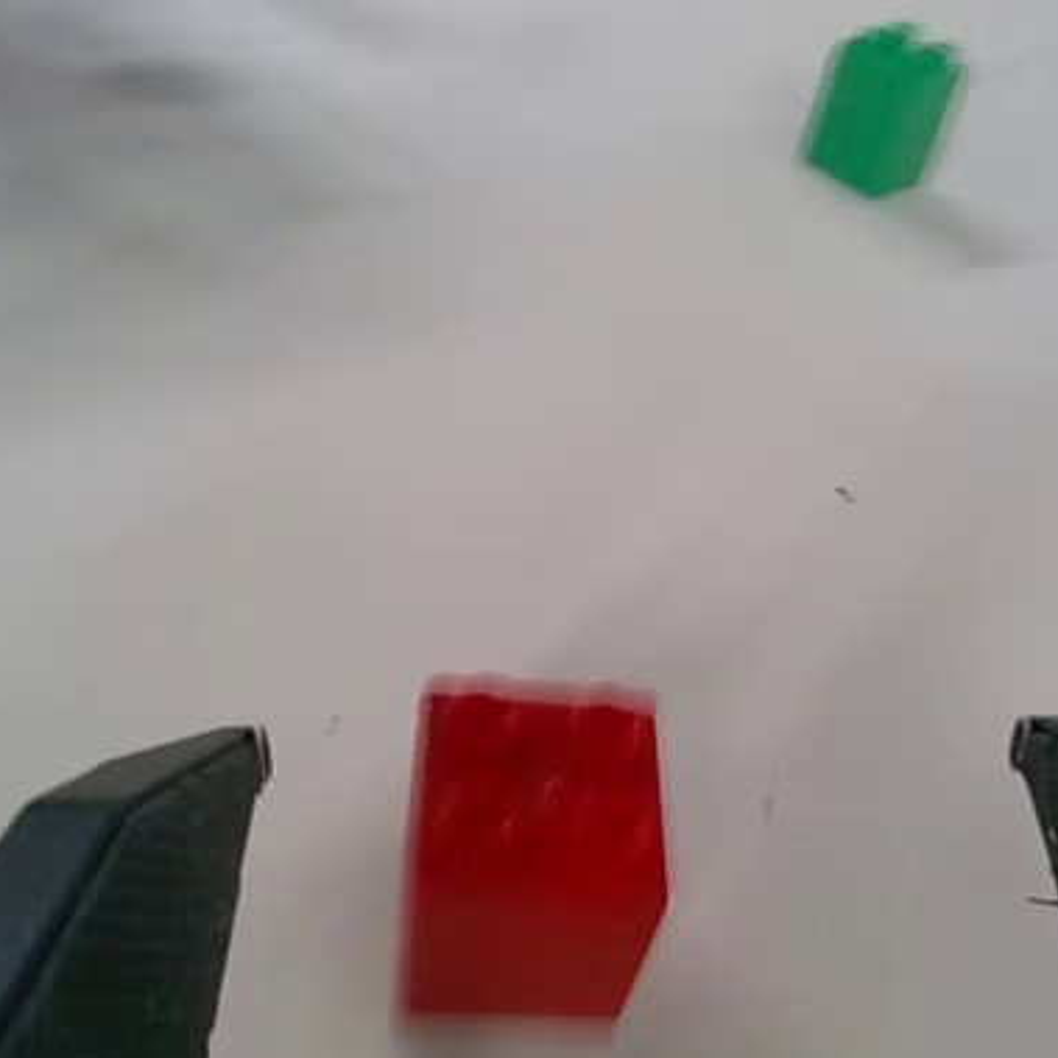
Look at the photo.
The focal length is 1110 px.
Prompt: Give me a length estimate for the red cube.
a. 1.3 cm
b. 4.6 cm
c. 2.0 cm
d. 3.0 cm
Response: b

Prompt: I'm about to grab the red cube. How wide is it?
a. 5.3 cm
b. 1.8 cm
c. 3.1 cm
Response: c

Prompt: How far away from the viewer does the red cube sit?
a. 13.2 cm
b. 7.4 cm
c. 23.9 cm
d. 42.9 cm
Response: a

